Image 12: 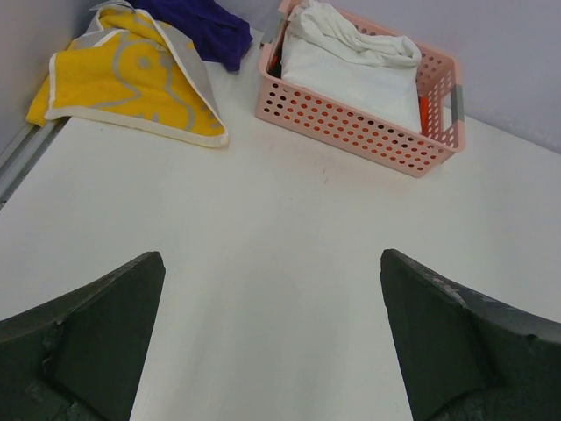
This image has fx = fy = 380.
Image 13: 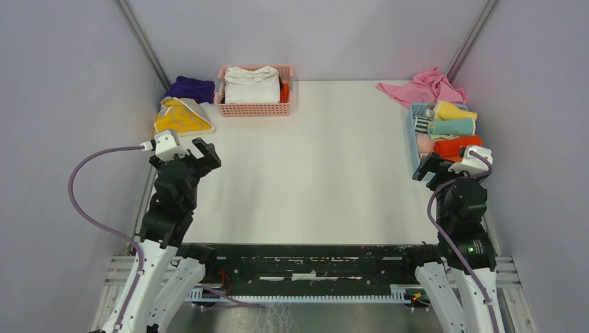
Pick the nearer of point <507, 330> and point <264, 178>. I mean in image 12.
Point <507, 330>.

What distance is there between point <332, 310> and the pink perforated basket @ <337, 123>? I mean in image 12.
24.7 centimetres.

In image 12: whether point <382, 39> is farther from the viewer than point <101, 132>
Yes.

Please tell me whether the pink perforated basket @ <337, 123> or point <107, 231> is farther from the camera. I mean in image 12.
The pink perforated basket @ <337, 123>.

